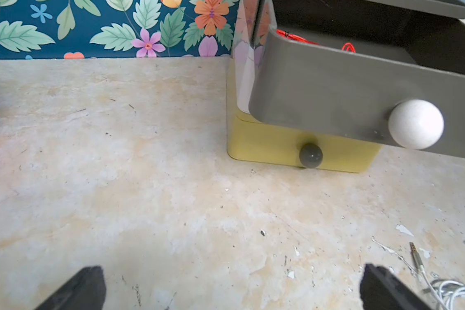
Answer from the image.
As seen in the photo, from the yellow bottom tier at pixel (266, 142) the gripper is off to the left.
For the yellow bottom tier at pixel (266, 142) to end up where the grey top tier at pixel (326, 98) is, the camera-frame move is 2.1 cm right, 3.7 cm up and 16.7 cm back.
